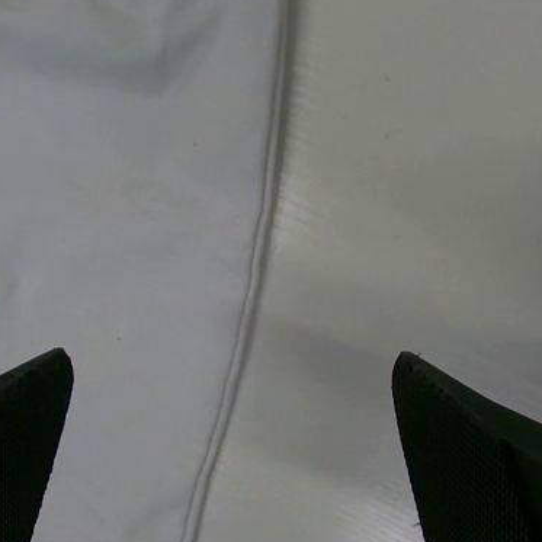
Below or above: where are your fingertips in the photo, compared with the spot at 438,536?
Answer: above
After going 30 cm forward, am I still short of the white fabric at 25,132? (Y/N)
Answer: N
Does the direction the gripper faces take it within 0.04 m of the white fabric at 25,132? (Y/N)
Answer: N
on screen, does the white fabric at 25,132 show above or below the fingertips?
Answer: above
